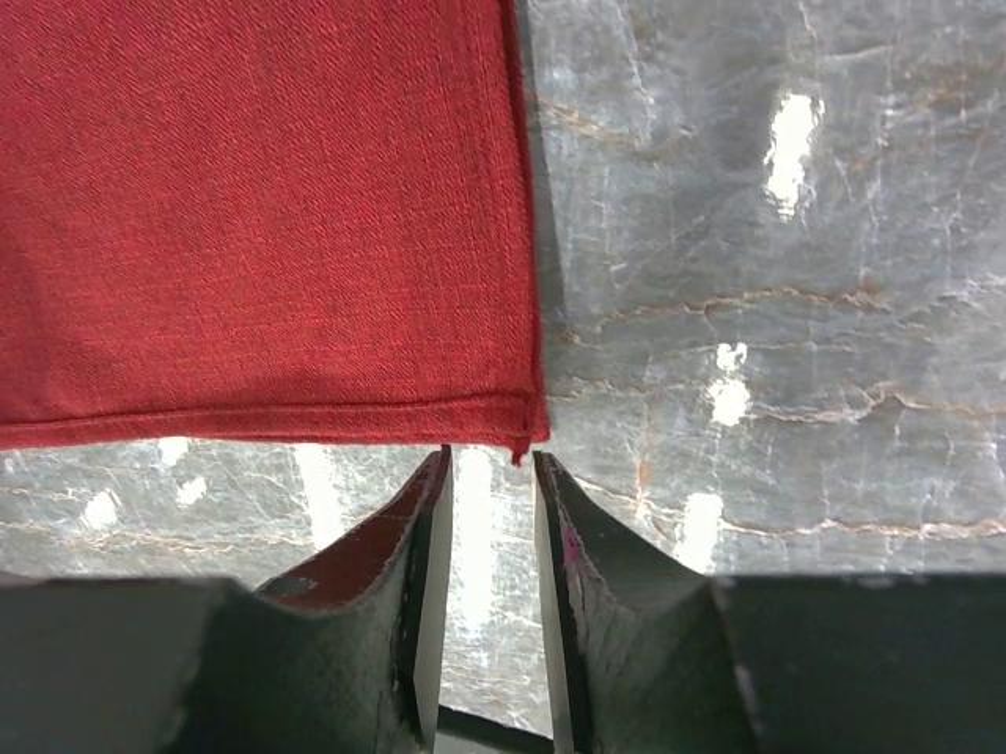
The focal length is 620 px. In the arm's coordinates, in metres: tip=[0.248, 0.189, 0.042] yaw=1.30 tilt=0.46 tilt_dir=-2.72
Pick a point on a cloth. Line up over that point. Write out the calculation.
Cloth: at (268, 203)
Where the gripper would land: (519, 412)
Gap right in the picture ~ -0.071 m
Gap up in the picture ~ 0.052 m
Picture right, in the arm's axes = (cos(yaw), sin(yaw)) = (cos(1.30), sin(1.30)) = (0.267, 0.964)
Picture up, in the arm's axes = (-sin(yaw), cos(yaw)) = (-0.964, 0.267)
Move = gap right * picture right + gap up * picture up = -0.071 * (0.267, 0.964) + 0.052 * (-0.964, 0.267) = (-0.069, -0.055) m
Target = tip + move = (0.248, 0.189) + (-0.069, -0.055) = (0.179, 0.134) m
Distance to move = sqrt((-0.069)**2 + (-0.055)**2) = 0.088 m
Lined up before the move (within 0.02 m)? 0.088 >= 0.02, so no
